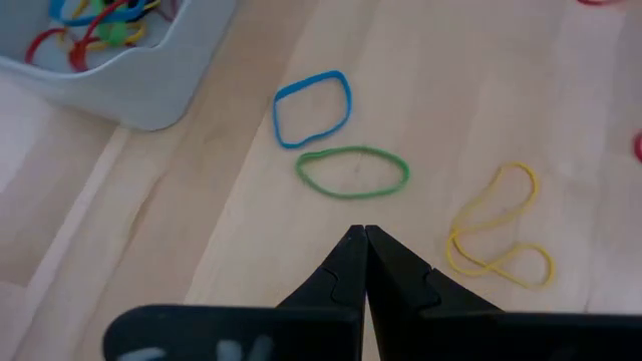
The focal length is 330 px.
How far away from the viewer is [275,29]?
247 millimetres

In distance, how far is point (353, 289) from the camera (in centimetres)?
6.4

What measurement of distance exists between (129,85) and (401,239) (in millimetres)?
181

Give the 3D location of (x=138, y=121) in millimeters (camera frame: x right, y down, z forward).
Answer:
(-122, -41, 213)

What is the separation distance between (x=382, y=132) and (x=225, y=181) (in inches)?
4.43

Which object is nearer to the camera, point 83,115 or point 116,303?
point 116,303

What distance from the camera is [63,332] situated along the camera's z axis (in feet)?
0.63

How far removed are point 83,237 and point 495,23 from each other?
333 millimetres

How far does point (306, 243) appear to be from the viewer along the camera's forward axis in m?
0.21

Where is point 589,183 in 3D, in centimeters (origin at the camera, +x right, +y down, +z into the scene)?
(18.2, -0.1, 22.0)

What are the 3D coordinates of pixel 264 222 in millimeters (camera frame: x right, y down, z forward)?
(-39, 24, 210)

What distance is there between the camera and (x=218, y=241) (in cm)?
20.7

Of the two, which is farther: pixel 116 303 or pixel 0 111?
pixel 0 111

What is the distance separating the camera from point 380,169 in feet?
0.72

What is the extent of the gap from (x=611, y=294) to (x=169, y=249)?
0.28 m

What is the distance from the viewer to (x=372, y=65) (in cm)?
24.1

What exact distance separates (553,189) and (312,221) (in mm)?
165

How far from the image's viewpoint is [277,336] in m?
0.04

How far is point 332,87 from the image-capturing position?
0.772 feet

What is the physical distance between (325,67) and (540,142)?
6.39 inches
